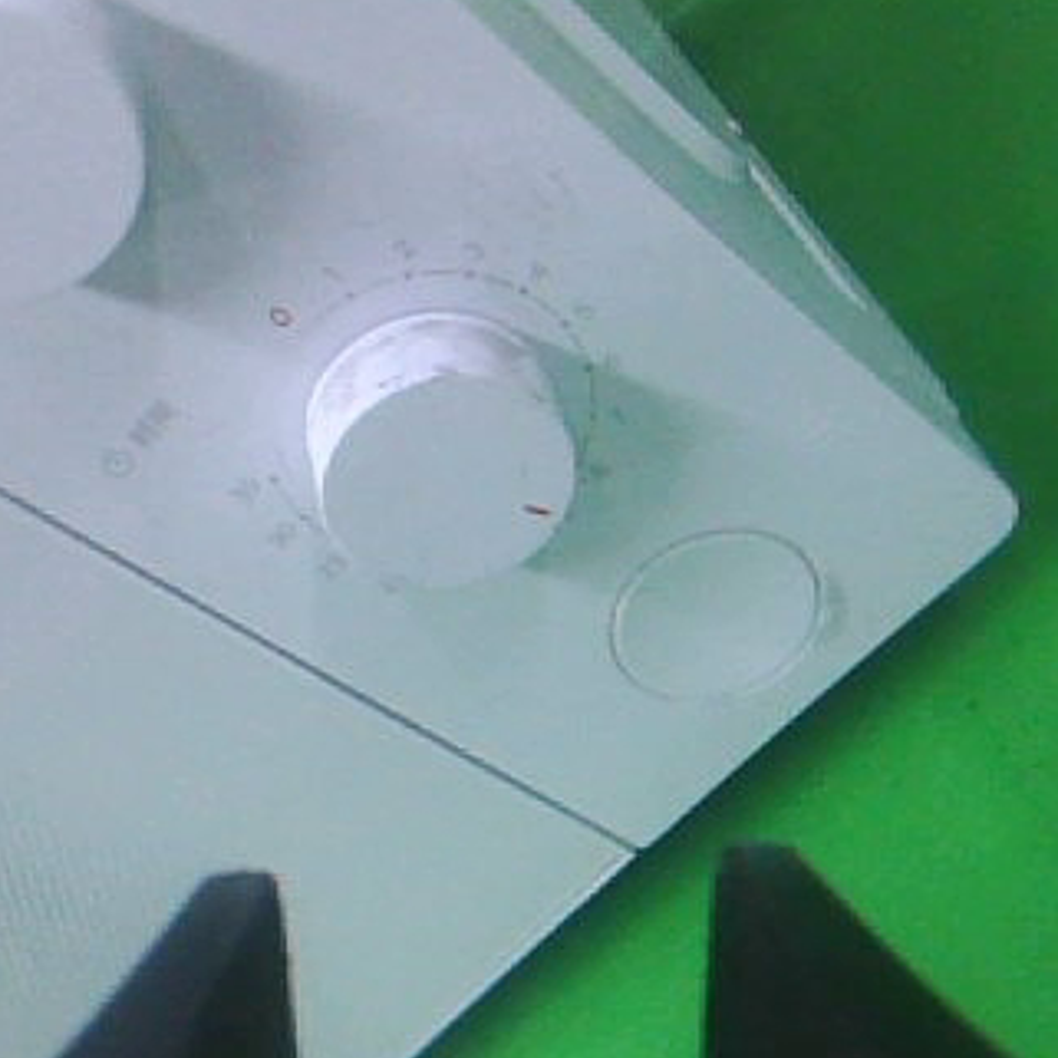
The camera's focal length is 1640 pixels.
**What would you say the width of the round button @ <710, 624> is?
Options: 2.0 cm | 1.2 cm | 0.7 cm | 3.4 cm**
3.4 cm

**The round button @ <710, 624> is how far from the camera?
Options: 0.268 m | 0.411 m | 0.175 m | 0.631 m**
0.268 m

